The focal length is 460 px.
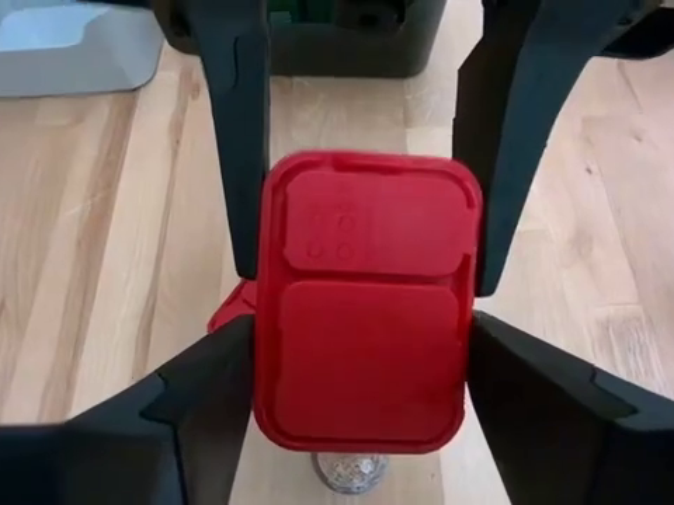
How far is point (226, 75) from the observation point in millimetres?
93

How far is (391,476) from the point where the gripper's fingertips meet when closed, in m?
0.192

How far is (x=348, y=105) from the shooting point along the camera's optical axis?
0.386m

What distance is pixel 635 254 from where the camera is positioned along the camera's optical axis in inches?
12.53

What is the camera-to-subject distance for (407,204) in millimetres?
94

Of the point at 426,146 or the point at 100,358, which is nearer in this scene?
the point at 100,358

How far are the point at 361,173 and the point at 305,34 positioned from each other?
1.008ft

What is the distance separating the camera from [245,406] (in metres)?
0.094

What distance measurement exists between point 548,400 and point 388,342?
3.2 cm

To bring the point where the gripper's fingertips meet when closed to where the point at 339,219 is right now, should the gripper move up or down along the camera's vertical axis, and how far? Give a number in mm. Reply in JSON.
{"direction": "up", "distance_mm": 26}

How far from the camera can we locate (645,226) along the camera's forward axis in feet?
1.072

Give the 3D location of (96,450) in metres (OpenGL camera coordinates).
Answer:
(-0.023, -0.019, -0.042)

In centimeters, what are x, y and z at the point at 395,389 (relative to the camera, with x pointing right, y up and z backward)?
(1.2, -2.9, -9.7)

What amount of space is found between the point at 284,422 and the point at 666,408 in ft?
0.218

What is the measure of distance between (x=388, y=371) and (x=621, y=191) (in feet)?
1.051

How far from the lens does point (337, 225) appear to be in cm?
9.3

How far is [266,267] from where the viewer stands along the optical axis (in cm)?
9.3

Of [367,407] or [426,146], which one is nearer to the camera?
[367,407]

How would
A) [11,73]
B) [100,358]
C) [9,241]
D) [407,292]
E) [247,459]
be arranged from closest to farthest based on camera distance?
[407,292] → [247,459] → [100,358] → [9,241] → [11,73]

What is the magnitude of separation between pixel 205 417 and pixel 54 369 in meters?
0.288

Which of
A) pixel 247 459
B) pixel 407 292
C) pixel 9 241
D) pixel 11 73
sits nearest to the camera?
pixel 407 292

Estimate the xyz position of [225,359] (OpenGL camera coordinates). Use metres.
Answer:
(-0.020, -0.019, -0.080)

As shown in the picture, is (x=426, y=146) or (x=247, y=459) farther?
(x=426, y=146)

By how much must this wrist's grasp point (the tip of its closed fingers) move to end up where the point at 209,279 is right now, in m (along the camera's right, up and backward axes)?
(-0.096, -0.001, -0.212)

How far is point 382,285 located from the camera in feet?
0.309

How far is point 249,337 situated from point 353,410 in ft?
0.089

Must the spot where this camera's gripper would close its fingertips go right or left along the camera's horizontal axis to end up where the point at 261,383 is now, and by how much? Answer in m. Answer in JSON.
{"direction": "left", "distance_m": 0.021}
